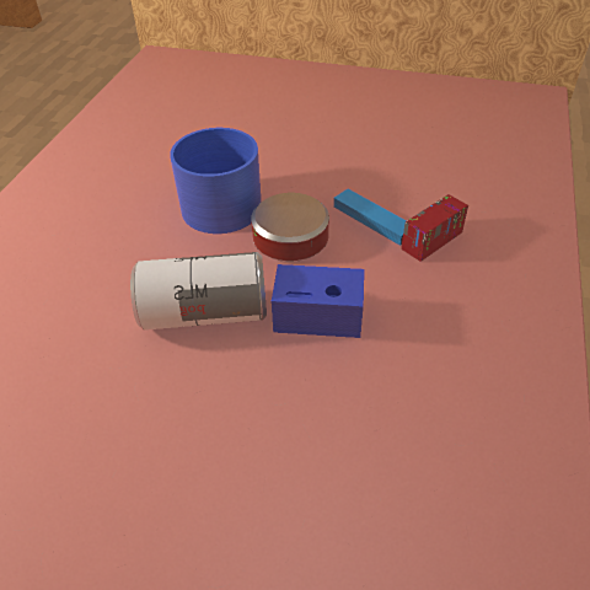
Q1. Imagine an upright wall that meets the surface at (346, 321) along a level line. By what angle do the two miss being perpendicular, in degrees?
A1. approx. 90°

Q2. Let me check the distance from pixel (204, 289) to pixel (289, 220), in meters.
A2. approx. 0.147 metres

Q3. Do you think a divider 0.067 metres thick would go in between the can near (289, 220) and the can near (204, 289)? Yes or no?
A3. no

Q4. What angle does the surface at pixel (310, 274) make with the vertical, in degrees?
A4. approx. 90°

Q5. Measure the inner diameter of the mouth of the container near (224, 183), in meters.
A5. approx. 0.089 metres

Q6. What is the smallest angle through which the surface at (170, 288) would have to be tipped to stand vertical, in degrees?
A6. approx. 53°

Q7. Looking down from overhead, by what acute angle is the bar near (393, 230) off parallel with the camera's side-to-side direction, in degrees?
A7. approx. 45°

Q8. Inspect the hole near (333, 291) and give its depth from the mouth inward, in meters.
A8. approx. 0.013 metres

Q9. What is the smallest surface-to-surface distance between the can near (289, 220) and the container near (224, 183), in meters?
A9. approx. 0.010 metres

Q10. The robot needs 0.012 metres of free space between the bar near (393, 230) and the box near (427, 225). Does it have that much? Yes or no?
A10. no

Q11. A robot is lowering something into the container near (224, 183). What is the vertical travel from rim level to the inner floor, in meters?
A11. approx. 0.072 metres

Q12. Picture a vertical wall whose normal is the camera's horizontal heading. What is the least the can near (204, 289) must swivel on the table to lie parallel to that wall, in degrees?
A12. approx. 6°

